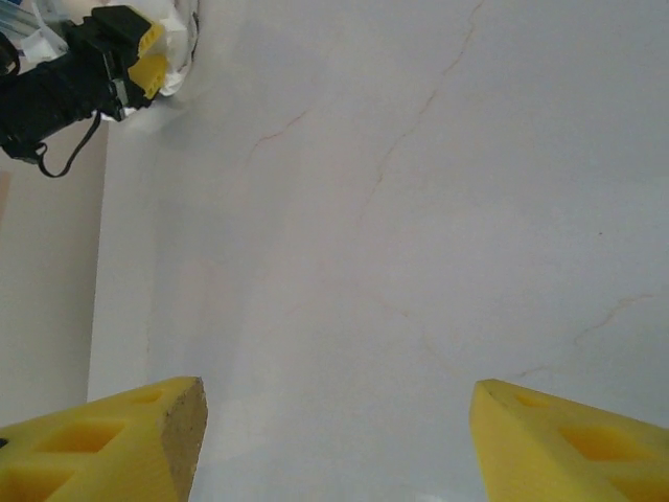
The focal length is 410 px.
Q1. Could you estimate how far pixel x=267, y=415 is from the camera (cm)?
A1. The camera depth at pixel x=267, y=415 is 34.8 cm.

Q2. How far is pixel x=226, y=358 from pixel x=263, y=456 (cm)?
A2. The vector from pixel x=226, y=358 to pixel x=263, y=456 has a length of 9.7 cm.

Q3. Determine whether pixel x=240, y=419 is positioned at a distance of less than 20 cm from the camera. Yes or no?
A3. No

Q4. Estimate, in the real 3D scene, the distance from pixel x=540, y=401 to pixel x=317, y=78. Use cm.
A4. The distance separating pixel x=540, y=401 and pixel x=317, y=78 is roughly 32.3 cm.

Q5. Checking: how far is pixel x=263, y=456 from my camera right now (cm)?
A5. In this image, the depth of pixel x=263, y=456 is roughly 34.5 cm.

Q6. How far away does pixel x=226, y=358 sit from the point where this was shot (cm)?
A6. Pixel x=226, y=358 is at a depth of 39.4 cm.

Q7. Taking 12 cm as the threshold, is pixel x=540, y=401 beyond it from the camera? Yes or no?
A7. No

Q8. Depth estimate for pixel x=462, y=238, please. Use cm.
A8. From the viewpoint of this photo, pixel x=462, y=238 is 24.6 cm away.

